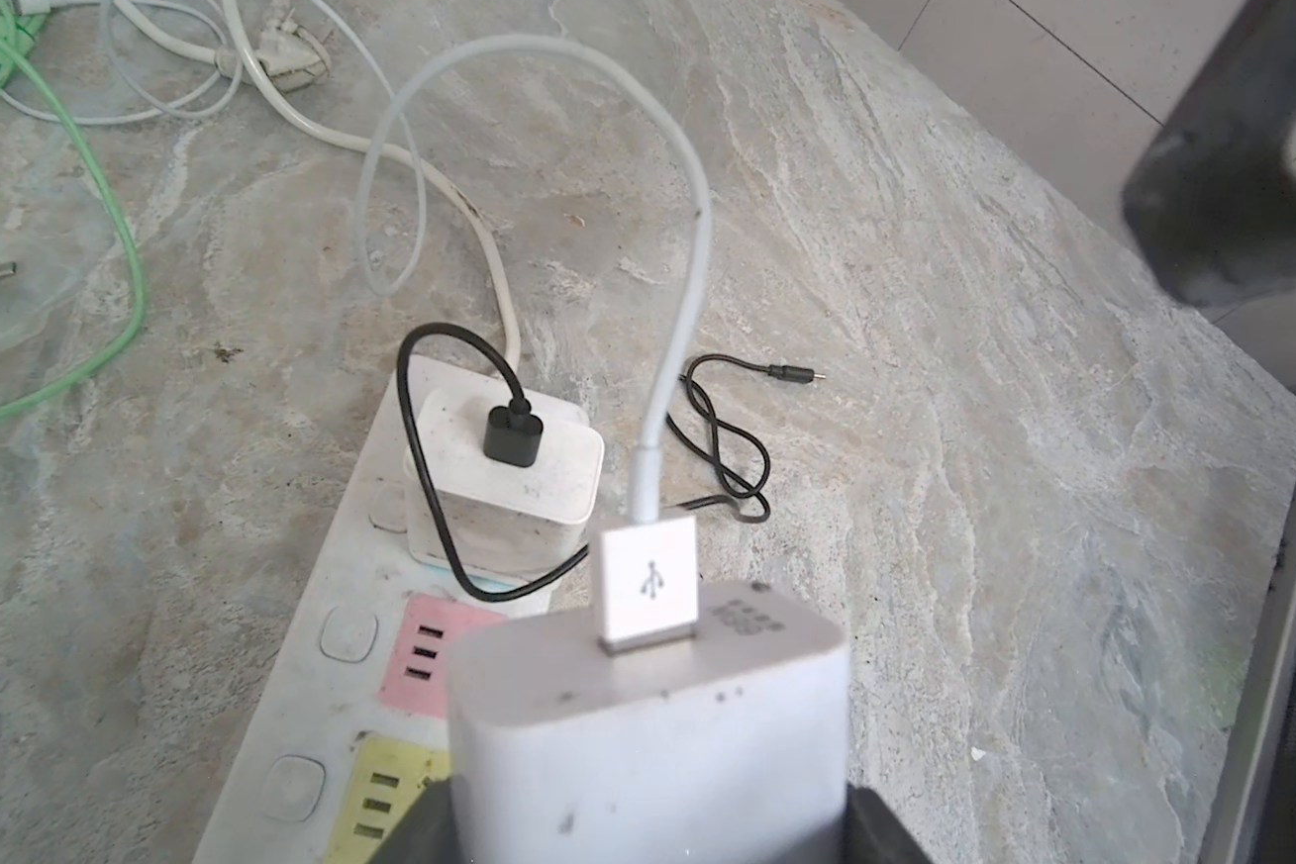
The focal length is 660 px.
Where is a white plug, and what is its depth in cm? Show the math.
Position in the image: (639, 555)
Edges: (640, 523), (654, 642)
Size in pixels = sqrt((654 - 640)^2 + (642 - 523)^2) = 120 px
Actual size: about 1.5 cm
Depth = focal length * actual size / size in pixels = 660 * 1.5 / 120 = 8.2 cm
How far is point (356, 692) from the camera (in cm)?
20.2
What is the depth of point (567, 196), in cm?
35.2
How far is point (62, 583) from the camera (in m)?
0.217
